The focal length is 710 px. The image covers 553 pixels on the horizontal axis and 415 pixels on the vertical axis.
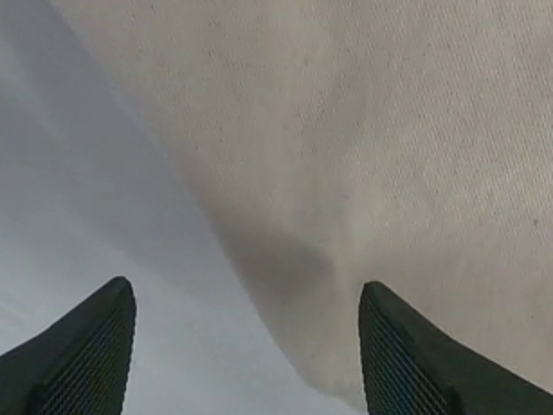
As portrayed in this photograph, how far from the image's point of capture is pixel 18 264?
20.8 centimetres

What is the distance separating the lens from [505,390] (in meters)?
0.090

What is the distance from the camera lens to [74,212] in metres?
0.206

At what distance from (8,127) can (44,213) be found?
2.9 centimetres

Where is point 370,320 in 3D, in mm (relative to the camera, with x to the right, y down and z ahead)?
(18, 21, 136)

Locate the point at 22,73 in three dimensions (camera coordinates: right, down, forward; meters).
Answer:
(-0.067, -0.035, 0.182)

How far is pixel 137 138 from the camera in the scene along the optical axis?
0.202 m

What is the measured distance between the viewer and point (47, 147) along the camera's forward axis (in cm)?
19.4

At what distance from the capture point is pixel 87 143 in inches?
7.78

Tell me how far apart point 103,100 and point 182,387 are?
0.369 ft

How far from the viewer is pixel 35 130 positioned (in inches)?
7.51

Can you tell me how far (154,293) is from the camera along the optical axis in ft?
0.752

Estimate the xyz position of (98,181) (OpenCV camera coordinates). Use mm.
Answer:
(-52, -8, 204)

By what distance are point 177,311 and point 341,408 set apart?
91mm

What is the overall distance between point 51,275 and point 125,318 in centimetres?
8.3

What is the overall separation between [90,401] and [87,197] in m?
0.105

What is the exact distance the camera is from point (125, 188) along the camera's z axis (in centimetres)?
20.8
